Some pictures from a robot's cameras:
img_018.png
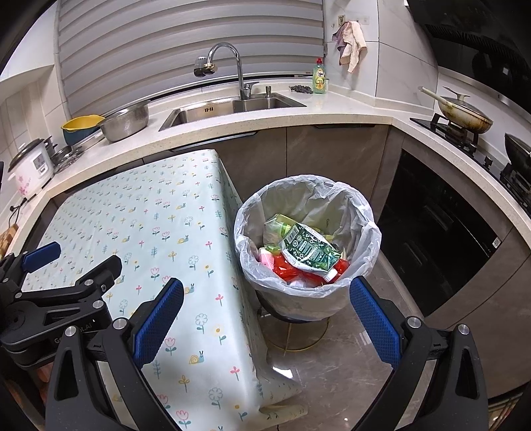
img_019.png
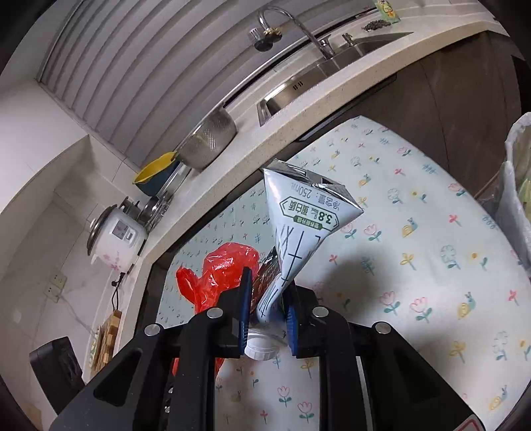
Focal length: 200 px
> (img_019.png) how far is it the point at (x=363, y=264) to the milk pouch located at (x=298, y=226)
Around 5.7 in.
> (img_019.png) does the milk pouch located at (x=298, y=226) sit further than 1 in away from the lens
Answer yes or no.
Yes
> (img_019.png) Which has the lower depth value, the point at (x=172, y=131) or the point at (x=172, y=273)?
The point at (x=172, y=273) is closer.
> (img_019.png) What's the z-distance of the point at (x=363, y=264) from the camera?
Roughly 7.3 in.
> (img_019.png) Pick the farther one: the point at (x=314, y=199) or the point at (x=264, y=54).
Probably the point at (x=264, y=54).
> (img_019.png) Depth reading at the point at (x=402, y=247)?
I'd say 6.4 in.
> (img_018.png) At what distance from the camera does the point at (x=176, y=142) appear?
Somewhere near 22.6 in.
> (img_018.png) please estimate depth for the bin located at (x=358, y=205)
About 14.2 in from the camera.
